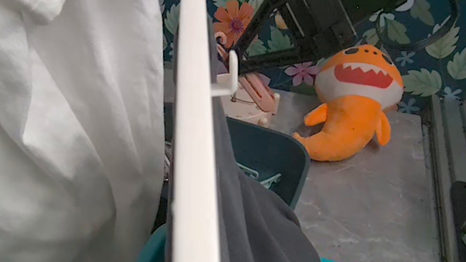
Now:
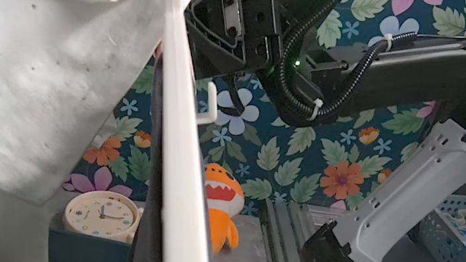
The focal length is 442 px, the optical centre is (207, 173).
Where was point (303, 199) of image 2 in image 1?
out of view
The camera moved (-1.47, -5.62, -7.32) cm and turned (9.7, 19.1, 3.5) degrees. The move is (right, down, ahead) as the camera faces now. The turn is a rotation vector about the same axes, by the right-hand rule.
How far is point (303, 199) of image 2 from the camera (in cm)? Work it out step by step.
Same point in image 1: out of view, so can't triangulate
Depth ≈ 94.6 cm
